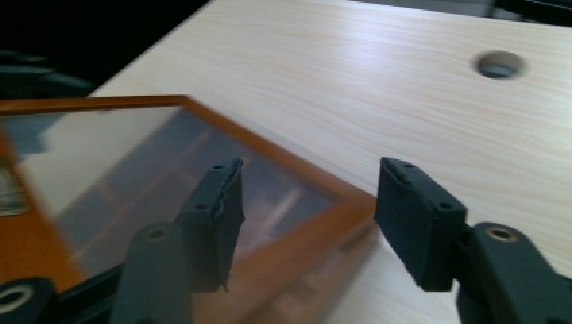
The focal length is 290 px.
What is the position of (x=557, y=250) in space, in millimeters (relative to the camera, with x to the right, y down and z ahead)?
(202, 66, 217)

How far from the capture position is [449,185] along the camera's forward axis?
26.5 centimetres

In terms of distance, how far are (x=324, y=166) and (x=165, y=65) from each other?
37.5 centimetres

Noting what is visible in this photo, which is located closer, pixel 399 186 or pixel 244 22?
pixel 399 186

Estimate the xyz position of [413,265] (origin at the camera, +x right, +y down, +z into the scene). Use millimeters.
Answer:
(36, 29, 81)

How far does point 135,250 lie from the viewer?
0.204 feet

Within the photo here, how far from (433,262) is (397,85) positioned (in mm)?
315

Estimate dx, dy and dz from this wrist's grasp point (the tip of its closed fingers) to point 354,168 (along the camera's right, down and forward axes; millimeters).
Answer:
(61, 0, 188)

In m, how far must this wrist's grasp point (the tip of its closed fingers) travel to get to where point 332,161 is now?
0.20

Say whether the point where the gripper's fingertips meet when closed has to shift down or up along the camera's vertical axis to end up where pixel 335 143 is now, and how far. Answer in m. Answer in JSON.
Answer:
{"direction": "up", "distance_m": 0.026}

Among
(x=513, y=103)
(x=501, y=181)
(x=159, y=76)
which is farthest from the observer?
(x=159, y=76)

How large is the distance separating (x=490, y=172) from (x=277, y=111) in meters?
0.24

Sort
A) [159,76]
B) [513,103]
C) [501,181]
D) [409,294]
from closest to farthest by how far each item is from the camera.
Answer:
[409,294] → [501,181] → [513,103] → [159,76]

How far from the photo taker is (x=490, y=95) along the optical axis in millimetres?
310

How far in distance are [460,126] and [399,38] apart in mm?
170

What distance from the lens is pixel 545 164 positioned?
0.835ft

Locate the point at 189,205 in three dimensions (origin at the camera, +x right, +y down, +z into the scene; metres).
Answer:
(-0.025, 0.011, 0.076)

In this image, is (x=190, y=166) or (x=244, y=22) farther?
(x=244, y=22)

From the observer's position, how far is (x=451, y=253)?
0.243 feet

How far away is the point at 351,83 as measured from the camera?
37.3 cm

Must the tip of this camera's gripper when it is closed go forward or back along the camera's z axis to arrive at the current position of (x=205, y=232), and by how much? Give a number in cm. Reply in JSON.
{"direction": "back", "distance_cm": 3.8}

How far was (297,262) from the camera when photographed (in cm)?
16.0

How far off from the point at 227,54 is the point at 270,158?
0.29 metres

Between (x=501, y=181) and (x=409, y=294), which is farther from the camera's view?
(x=501, y=181)

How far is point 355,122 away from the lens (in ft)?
1.10

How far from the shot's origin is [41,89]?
0.886ft

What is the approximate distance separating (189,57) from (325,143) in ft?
1.07
